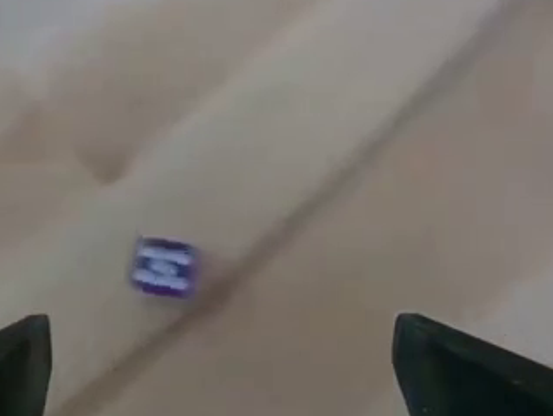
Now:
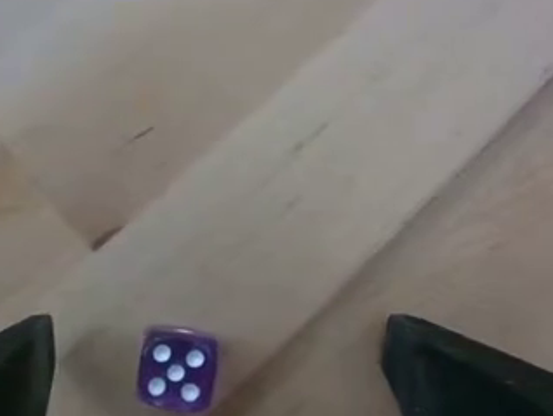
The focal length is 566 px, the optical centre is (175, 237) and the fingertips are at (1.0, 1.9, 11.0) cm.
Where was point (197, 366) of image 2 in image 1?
[184, 264]
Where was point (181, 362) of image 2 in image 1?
[170, 261]
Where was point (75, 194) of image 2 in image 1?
[91, 140]
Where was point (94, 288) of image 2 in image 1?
[104, 213]
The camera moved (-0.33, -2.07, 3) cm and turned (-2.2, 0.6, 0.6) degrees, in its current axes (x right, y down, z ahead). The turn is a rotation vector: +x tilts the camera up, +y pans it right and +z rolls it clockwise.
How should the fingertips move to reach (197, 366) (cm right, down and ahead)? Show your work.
Match in image 1: (184, 264)
Lens distortion: small
Without the rotation = (184, 264) rotated by (2.2, -0.6, -0.6) degrees = (178, 242)
Disparity in y = 242 - 366 = -124 px
Pixels from centre = 242 - 237 = 5 px
Depth = (focal length * move down - pixels from centre * move ahead) / disparity = (566 * (-2.07) - 5 * 3) / (-124) = (-1171.62 - 15) / (-124) = -1186.62 / (-124) = 9.6 cm
Right of the camera = (x - centre x) * depth / focal length = (197 - 175) * 9.6 / 566 = 0.4 cm
Down from the camera = (y - centre y) * depth / focal length = (366 - 237) * 9.6 / 566 = 2.2 cm
Offset = (right, down, depth) - fingertips = (0.4, 2.2, 9.6) - (1.0, 1.9, 11.0) = (-0.6, 0.3, -1.4) cm
If I closed now, would that point be between the fingertips? yes
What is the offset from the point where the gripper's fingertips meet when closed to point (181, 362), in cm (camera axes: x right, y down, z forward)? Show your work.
Match in image 1: (170, 261)
Lens distortion: small
Without the rotation = (170, 261) rotated by (2.2, -0.6, -0.6) degrees = (164, 239)
Disparity in y = 239 - 362 = -123 px
Pixels from centre = 239 - 237 = 2 px
Depth = (focal length * move down - pixels from centre * move ahead) / disparity = (566 * (-2.07) - 2 * 3) / (-123) = (-1171.62 - 6) / (-123) = -1177.62 / (-123) = 9.6 cm
Right of the camera = (x - centre x) * depth / focal length = (181 - 175) * 9.6 / 566 = 0.1 cm
Down from the camera = (y - centre y) * depth / focal length = (362 - 237) * 9.6 / 566 = 2.1 cm
Offset = (right, down, depth) - fingertips = (0.1, 2.1, 9.6) - (1.0, 1.9, 11.0) = (-0.9, 0.2, -1.4) cm
If I closed now, would that point be between the fingertips? yes
